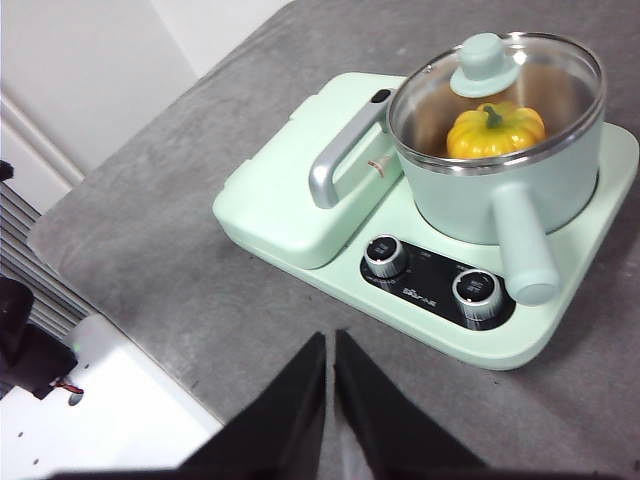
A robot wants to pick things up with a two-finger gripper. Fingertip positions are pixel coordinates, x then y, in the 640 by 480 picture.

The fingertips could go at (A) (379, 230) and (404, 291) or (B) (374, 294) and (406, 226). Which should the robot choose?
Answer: A

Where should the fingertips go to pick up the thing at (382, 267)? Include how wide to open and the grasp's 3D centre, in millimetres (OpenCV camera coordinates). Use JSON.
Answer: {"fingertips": [[353, 245], [426, 277]], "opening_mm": 79, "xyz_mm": [51, 19, 387]}

